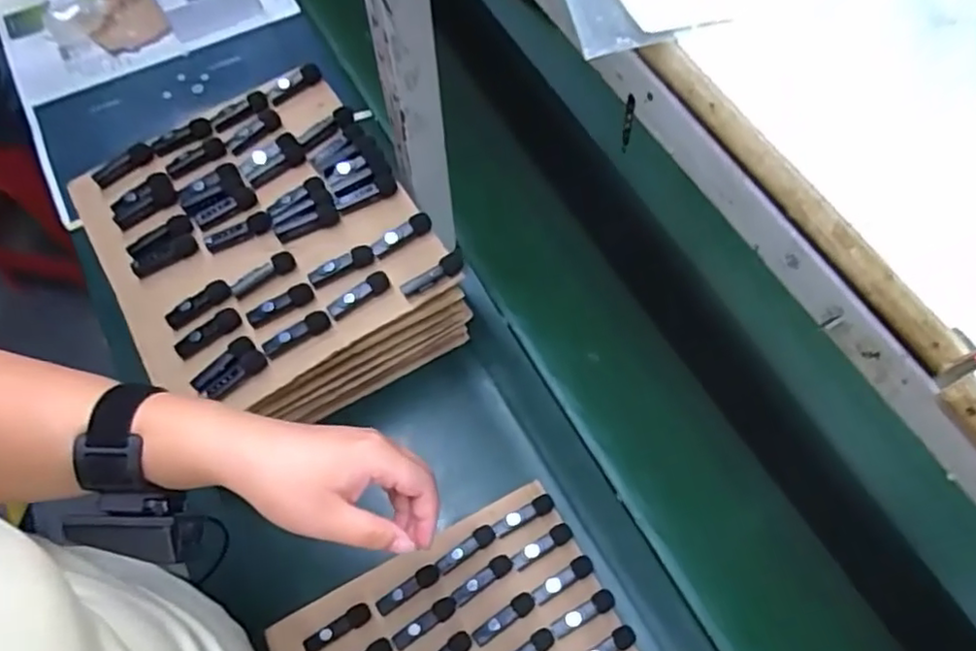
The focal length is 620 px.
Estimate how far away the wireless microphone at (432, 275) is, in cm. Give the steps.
Edge pixels: (404, 296), (463, 257)
Actual size across the line of sight ≈ 6.8 cm
Apparent size = √((463 − 404)² + (296 − 257)²) = 71 px
Depth = focal length × actual size ÷ apparent size = 620 × 6.8 ÷ 71 = 59.4 cm
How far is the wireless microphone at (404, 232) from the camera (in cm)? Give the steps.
Edge pixels: (372, 250), (429, 218)
Actual size across the line of sight ≈ 6.5 cm
Apparent size = √((429 − 372)² + (250 − 218)²) = 65 px
Depth = focal length × actual size ÷ apparent size = 620 × 6.5 ÷ 65 = 62.0 cm
